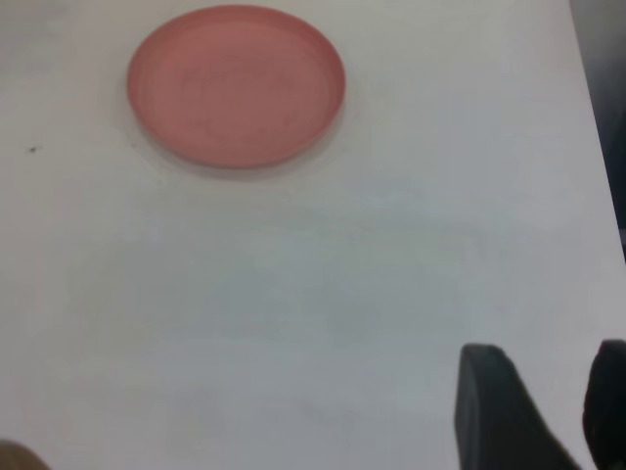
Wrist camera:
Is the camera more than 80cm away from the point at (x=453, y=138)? No
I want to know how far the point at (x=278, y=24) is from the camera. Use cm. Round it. ~60cm
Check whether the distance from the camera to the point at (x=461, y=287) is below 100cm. Yes
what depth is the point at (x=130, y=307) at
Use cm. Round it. ~45cm
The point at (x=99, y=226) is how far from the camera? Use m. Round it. ~0.49m
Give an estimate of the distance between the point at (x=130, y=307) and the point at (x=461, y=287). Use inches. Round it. ~10in
